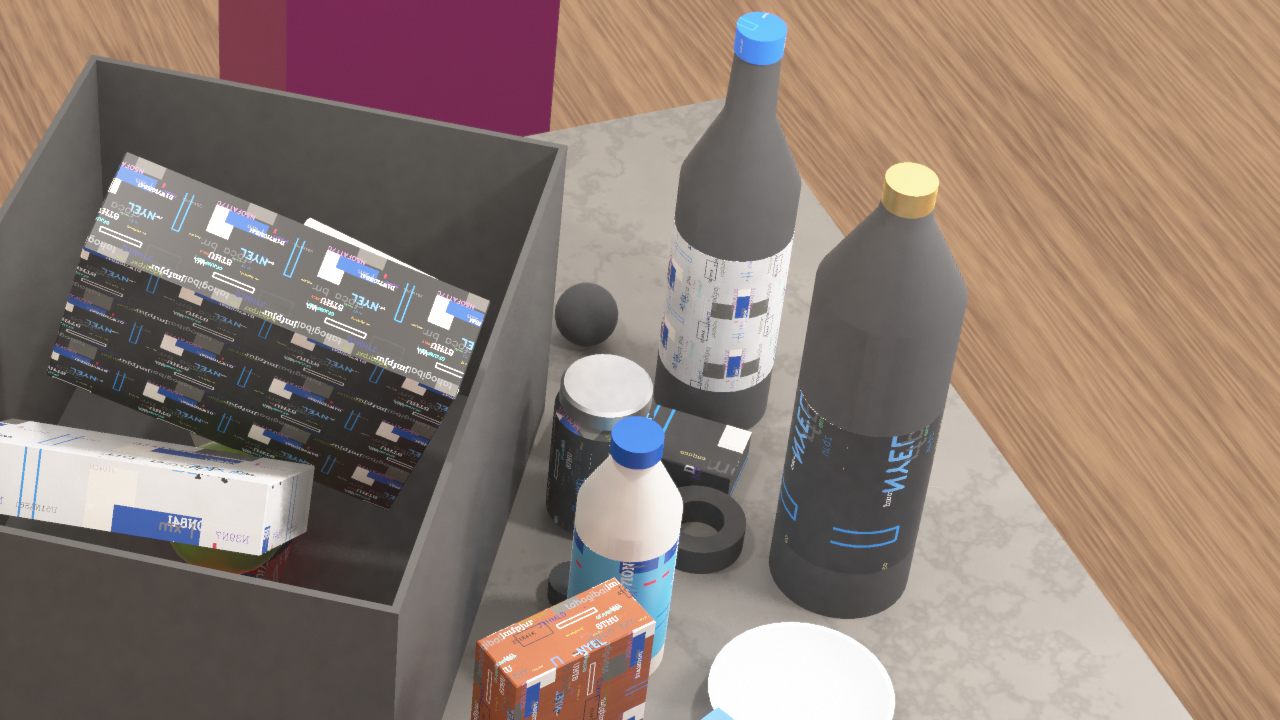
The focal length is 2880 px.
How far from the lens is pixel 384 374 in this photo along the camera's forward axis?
59.50 inches

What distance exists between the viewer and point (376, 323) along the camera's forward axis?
4.972ft

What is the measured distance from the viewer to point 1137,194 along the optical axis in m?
3.534

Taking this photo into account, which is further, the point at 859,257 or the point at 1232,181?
the point at 1232,181

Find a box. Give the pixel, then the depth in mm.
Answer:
[263, 332], 1509 mm

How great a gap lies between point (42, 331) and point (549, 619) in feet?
1.408

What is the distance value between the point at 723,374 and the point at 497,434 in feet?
0.710

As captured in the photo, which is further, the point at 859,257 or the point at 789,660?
the point at 789,660

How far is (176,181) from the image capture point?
59.66 inches

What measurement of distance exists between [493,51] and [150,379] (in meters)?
1.519

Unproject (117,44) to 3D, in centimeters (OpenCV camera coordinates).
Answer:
(-65.0, -39.2, 358.2)

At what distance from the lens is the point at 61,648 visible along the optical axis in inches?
59.71

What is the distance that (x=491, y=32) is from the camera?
3048 millimetres

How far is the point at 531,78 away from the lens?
122.56 inches

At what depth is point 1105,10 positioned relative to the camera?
3824 millimetres

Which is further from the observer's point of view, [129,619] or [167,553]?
[167,553]

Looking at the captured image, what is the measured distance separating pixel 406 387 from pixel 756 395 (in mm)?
411

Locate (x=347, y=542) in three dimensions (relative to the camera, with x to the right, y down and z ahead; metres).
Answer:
(-0.181, 0.113, 1.782)
